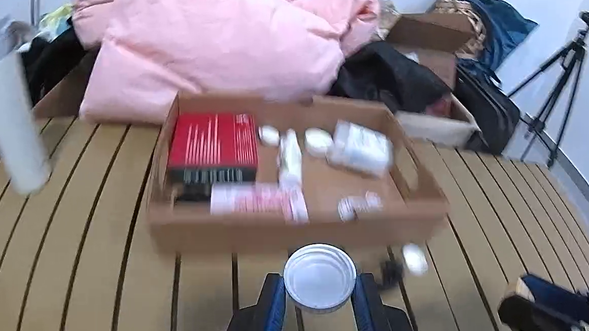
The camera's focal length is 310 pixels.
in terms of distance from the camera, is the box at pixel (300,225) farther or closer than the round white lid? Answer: Farther.
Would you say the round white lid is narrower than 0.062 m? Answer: Yes.
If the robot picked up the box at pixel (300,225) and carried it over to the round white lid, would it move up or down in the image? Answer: Down.
